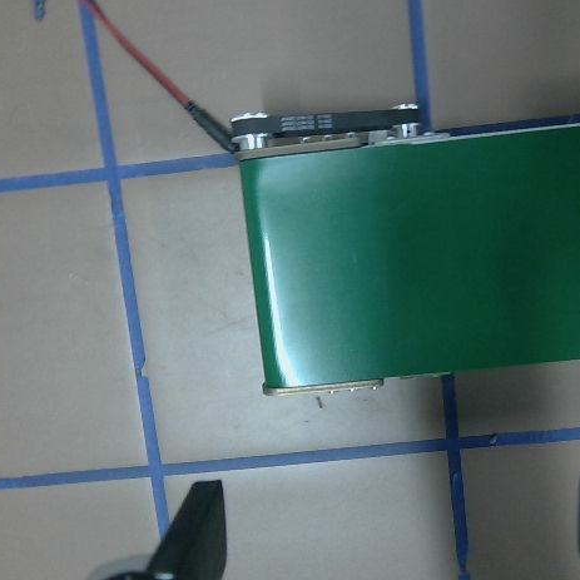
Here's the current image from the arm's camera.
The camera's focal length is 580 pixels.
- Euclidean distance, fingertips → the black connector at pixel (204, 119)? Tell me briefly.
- 343 millimetres from the fingertips.
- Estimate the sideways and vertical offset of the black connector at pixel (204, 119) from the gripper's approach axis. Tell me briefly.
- You'd move 123 millimetres left and 146 millimetres up.
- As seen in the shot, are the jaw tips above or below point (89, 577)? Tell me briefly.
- The jaw tips appear above point (89, 577) in the shot.
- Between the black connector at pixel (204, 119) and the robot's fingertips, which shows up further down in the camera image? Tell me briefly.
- In the camera image, the robot's fingertips appear further down.
